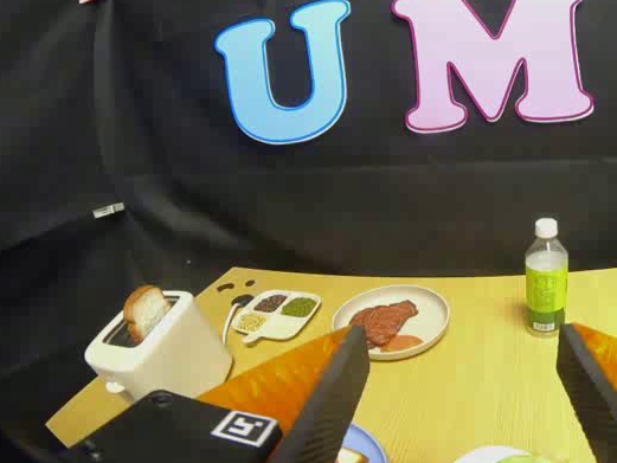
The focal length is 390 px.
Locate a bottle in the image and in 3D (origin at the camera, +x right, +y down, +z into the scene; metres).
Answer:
(547, 278), at (0.297, 0.079, 0.426)

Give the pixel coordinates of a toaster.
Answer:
(159, 351)

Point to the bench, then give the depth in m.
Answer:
(480, 403), 0.416 m

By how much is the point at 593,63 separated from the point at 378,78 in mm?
408

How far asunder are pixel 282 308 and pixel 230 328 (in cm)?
12.1

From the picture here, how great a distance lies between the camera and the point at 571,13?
17.86 inches

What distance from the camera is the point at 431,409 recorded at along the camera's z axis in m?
0.44

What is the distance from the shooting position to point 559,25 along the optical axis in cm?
47.3

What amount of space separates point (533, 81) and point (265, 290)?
0.74m

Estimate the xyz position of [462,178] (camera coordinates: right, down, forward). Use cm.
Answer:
(28.9, -11.5, 68.5)

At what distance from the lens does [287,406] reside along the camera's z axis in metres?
0.10

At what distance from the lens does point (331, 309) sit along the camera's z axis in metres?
0.74

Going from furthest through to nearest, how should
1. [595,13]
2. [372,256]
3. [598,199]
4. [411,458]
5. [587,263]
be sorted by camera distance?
[372,256] > [587,263] > [598,199] > [595,13] > [411,458]

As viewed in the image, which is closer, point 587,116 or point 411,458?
point 411,458

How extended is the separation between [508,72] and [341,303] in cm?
58.6

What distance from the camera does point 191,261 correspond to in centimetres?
115.6

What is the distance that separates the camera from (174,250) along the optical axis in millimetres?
1157

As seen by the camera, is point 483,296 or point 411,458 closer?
point 411,458

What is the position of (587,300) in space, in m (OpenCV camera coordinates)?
(0.435, 0.148, 0.505)

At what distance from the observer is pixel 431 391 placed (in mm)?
466
